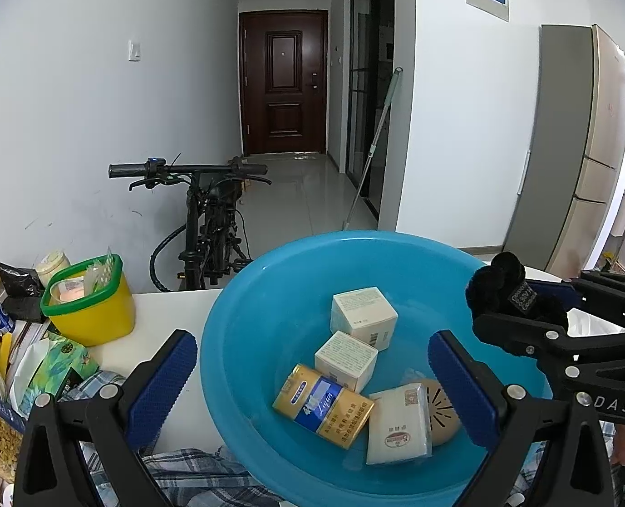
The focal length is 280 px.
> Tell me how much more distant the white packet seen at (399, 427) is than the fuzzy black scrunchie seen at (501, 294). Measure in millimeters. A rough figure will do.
Close to 72 mm.
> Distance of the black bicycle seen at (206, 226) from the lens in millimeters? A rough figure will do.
1191 mm.
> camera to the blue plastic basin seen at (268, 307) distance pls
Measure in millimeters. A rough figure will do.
It's about 311 mm away.
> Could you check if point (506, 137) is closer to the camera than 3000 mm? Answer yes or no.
yes
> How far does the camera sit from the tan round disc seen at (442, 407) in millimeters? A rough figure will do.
It's 234 mm away.
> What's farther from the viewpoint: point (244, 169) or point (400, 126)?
Point (400, 126) is the farther one.
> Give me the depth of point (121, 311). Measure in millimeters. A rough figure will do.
306 mm.
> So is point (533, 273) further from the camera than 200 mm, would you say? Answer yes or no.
yes
